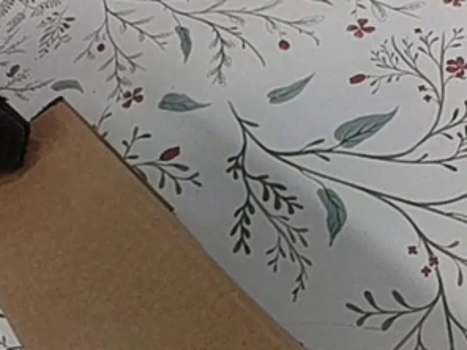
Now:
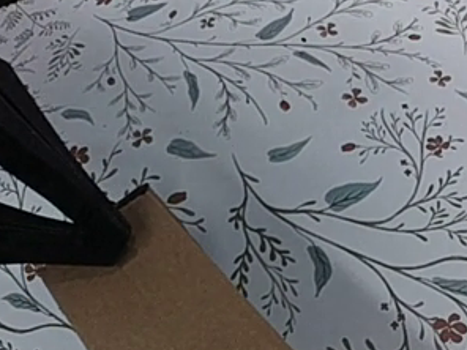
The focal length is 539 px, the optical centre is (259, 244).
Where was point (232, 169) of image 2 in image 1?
[229, 116]
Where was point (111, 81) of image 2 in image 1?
[101, 47]
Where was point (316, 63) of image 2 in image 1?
[316, 0]
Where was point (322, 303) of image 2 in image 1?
[338, 252]
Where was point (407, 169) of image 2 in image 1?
[427, 95]
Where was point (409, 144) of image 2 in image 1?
[426, 68]
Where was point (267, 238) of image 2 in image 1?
[270, 185]
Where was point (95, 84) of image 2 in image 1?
[85, 53]
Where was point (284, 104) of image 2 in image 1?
[284, 44]
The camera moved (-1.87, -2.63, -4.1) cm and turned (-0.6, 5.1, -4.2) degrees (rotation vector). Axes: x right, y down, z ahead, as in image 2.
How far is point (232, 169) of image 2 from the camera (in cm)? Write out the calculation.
Same point in image 1: (229, 116)
Lens distortion: small
With the camera's turn undone = (229, 116) rotated by (0.6, -5.1, 4.2) degrees = (190, 105)
Shift in y = 105 - 169 = -64 px
Pixels from centre = 105 - 244 = -139 px
Depth = (focal length * move down - pixels from centre * move ahead) / shift = (539 * (-2.63) - (-139) * (-4.1)) / (-64) = (-1417.57 - 569.9) / (-64) = -1987.47 / (-64) = 31.1 cm
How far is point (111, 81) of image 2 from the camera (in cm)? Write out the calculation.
Same point in image 1: (101, 47)
Lens distortion: too large to triangulate
Depth ~ 35.6 cm
